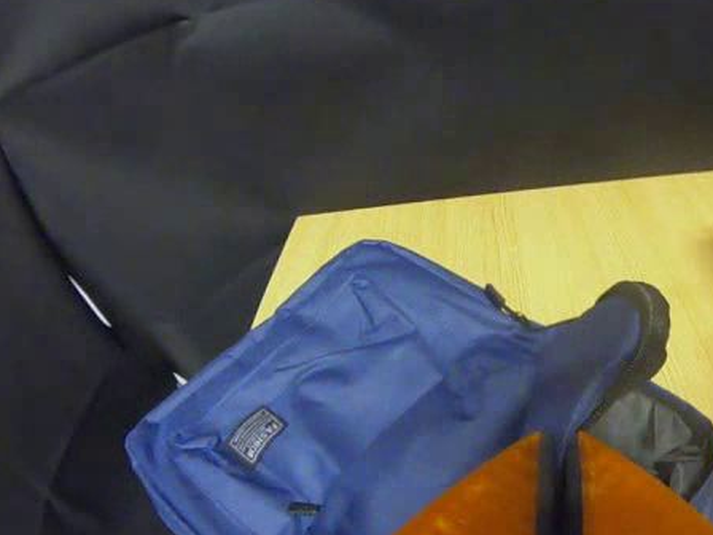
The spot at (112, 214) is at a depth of 0.665 m.
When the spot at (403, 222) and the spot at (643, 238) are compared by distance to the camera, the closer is the spot at (643, 238).
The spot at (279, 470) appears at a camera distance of 0.339 m.
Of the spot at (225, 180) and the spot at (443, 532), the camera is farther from the spot at (225, 180).
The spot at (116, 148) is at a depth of 0.627 m.
